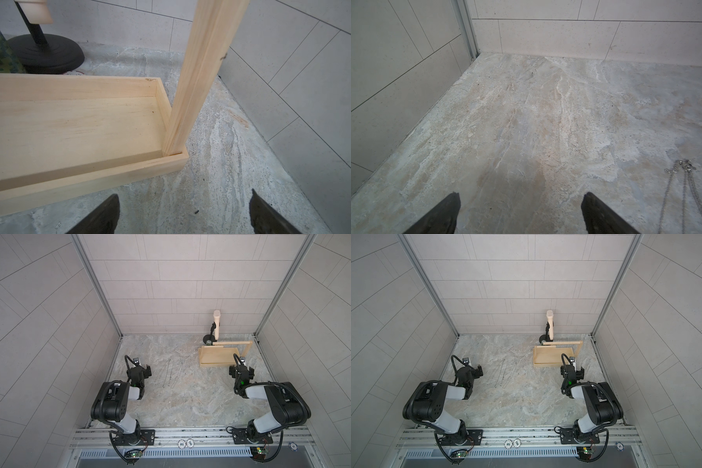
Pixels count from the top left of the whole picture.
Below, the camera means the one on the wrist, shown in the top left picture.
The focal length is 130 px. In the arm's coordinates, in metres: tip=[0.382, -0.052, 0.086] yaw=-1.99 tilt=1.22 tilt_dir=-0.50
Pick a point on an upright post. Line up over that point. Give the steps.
Upright post: pixel (204, 72)
Going straight down, the gripper lands at: (168, 220)
Gap right in the image: about -0.001 m
Gap up in the image: about 0.053 m
Image right, in the arm's axes = (cos(yaw), sin(yaw)) = (cos(-1.99), sin(-1.99)) = (-0.407, -0.913)
Image up, in the arm's axes = (-sin(yaw), cos(yaw)) = (0.913, -0.407)
Move = gap right * image right + gap up * image up = -0.001 * (-0.407, -0.913) + 0.053 * (0.913, -0.407) = (0.049, -0.021) m
Target = tip + move = (0.382, -0.052) + (0.049, -0.021) = (0.431, -0.073) m
Length of the move = sqrt(0.049^2 + (-0.021)^2) = 0.053 m
Already lined up (within 0.02 m)? 0.053 >= 0.02, so no
